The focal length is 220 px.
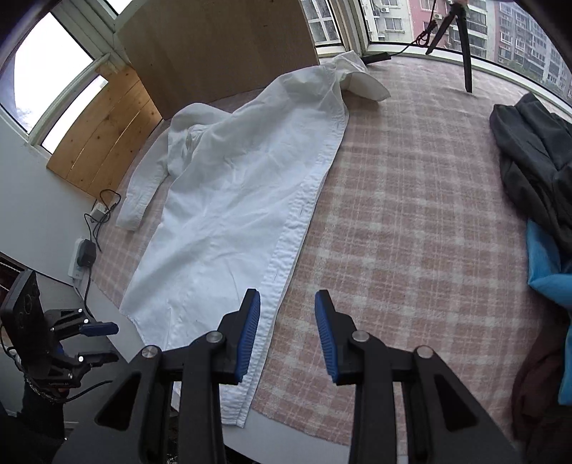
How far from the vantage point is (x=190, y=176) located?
0.298m

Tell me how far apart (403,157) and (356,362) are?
23.3 cm

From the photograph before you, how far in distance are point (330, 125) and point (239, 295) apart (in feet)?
0.780

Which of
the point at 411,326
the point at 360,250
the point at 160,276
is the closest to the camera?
the point at 411,326

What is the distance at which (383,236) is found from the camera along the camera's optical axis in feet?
0.650

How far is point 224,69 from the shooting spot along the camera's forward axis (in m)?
0.385

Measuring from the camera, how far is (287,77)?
27.4 cm

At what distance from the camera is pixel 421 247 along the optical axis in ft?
0.590

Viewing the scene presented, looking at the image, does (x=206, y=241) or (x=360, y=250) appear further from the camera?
(x=206, y=241)

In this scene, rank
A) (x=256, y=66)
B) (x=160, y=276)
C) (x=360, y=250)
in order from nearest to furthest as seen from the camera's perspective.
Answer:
(x=360, y=250), (x=160, y=276), (x=256, y=66)

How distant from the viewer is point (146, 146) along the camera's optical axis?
0.522 m

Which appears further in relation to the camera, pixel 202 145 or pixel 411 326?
pixel 202 145

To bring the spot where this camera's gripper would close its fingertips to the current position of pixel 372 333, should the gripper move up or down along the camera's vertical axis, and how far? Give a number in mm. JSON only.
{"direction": "down", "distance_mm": 48}

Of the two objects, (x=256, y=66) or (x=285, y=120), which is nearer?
(x=285, y=120)

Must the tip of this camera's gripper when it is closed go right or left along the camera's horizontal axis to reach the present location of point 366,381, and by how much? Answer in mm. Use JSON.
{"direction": "right", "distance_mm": 23}

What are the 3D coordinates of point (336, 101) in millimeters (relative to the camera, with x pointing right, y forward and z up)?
(70, 262, 191)

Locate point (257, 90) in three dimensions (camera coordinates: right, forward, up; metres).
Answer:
(-0.066, 0.397, 0.319)

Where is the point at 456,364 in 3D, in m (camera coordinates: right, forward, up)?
(0.151, 0.127, -0.113)

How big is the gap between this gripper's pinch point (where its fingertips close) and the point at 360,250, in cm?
10.3

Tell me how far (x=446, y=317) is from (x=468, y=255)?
0.063 m

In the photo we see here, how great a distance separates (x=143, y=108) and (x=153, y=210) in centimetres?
46.8

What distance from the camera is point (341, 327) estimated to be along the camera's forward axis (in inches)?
3.30

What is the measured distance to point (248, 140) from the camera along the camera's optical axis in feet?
0.991

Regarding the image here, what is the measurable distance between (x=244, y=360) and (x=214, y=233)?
0.668 feet

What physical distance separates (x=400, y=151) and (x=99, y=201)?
2.365 feet

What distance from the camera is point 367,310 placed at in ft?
0.590

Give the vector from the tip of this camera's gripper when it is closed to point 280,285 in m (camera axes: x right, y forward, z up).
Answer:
(-0.007, 0.077, -0.009)
